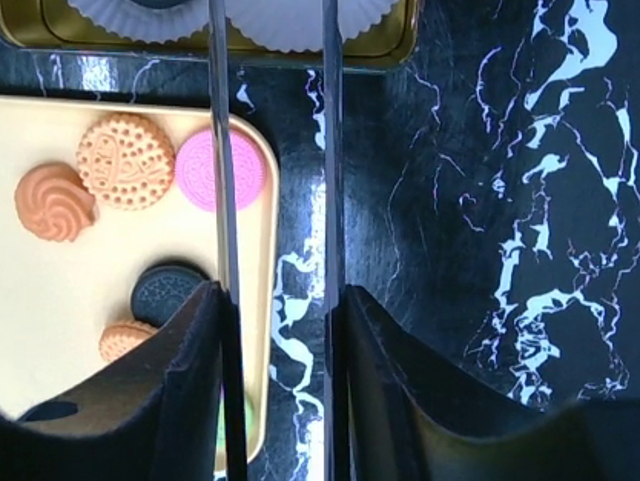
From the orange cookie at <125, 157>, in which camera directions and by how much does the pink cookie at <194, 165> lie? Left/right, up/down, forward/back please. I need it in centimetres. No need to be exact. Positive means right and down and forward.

(+3, +0, +0)

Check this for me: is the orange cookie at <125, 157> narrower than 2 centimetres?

No.

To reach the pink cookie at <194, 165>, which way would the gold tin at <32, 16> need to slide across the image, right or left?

right

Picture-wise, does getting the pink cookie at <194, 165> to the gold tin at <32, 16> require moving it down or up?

up

